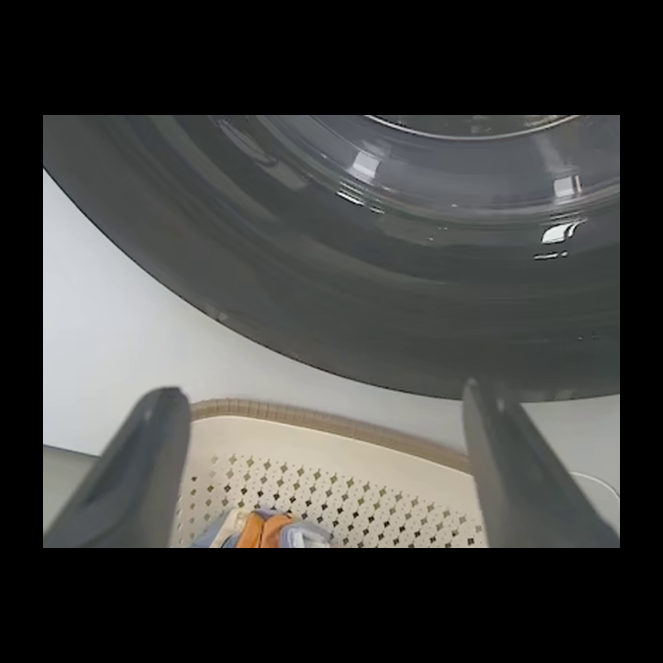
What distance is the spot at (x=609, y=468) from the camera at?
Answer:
0.490 m
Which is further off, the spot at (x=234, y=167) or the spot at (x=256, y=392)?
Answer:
the spot at (x=256, y=392)
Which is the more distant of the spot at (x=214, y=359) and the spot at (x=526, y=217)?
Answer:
the spot at (x=214, y=359)
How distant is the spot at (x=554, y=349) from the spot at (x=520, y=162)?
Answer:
0.101 m
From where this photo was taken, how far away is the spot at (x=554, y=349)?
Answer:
0.357 m
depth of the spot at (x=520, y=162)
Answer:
0.365 m
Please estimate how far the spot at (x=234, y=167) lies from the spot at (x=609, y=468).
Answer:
0.338 m
